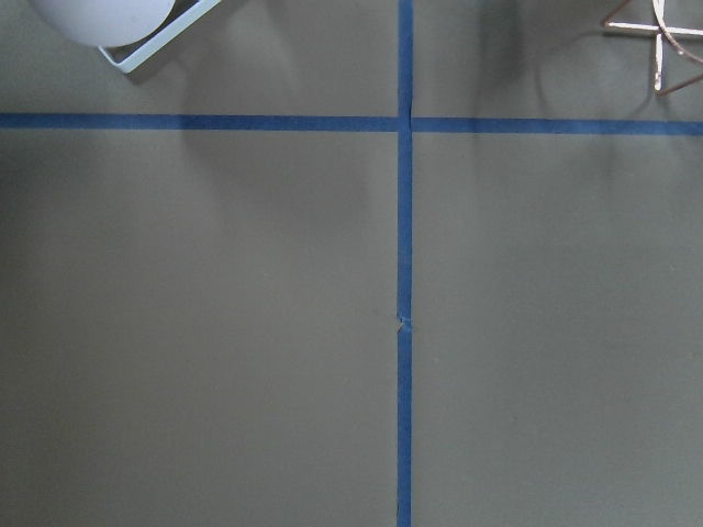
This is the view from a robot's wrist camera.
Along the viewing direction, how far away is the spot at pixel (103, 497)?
0.345 metres
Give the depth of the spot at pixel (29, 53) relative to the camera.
0.328 metres
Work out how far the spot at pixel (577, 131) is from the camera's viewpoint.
0.349 metres
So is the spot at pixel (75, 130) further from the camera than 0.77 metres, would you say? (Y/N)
N
